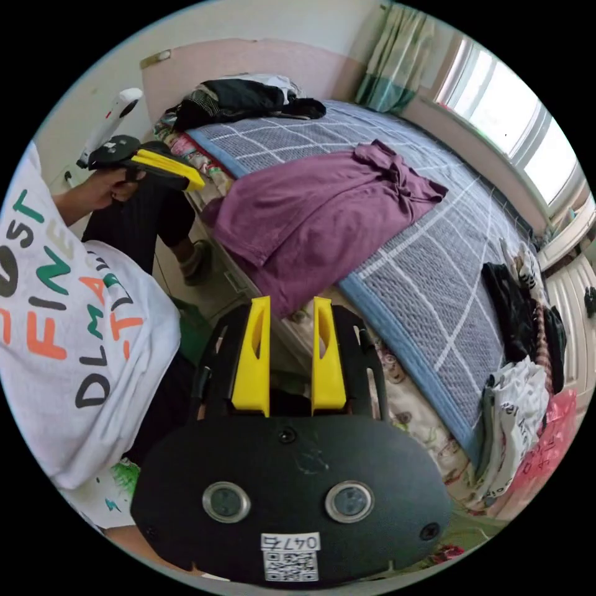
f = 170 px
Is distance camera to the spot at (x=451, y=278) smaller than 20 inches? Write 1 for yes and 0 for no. 1
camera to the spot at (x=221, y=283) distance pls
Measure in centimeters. The range from the camera to the spot at (x=221, y=283) is 79 centimeters.
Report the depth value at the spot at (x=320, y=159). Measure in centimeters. Along the camera's viewing axis, the spot at (x=320, y=159) is 34 centimeters out.
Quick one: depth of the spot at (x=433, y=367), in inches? Along the camera's viewing axis, the spot at (x=433, y=367) is 9 inches out.
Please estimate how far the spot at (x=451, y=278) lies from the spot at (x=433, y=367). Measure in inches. Straight-line distance, the spot at (x=451, y=278) to the spot at (x=433, y=367): 8 inches.
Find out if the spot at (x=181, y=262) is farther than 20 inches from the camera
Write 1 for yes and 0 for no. 1
